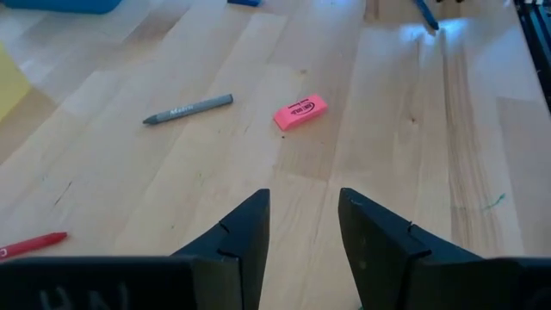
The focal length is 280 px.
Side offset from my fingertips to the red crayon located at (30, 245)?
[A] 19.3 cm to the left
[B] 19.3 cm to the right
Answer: [A]
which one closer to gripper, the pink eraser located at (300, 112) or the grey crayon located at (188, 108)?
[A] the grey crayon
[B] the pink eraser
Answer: [B]
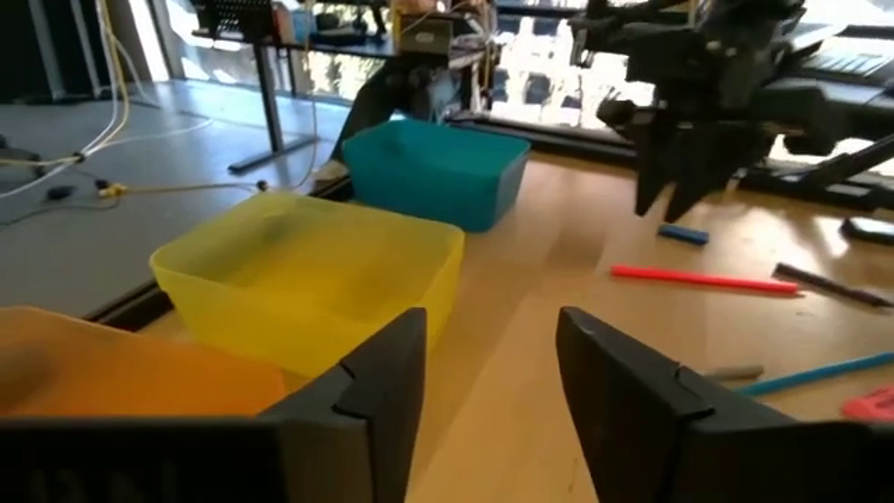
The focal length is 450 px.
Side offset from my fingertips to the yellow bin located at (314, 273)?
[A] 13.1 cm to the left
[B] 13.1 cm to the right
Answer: [A]
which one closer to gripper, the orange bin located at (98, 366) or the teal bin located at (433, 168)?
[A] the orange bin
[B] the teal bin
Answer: [A]
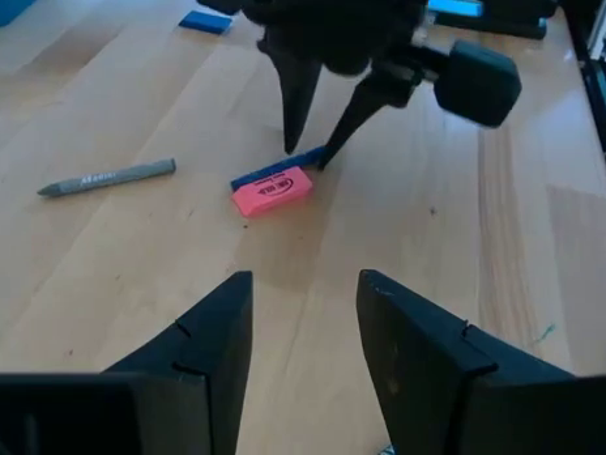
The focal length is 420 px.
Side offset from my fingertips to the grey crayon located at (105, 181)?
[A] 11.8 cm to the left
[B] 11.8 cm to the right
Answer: [A]
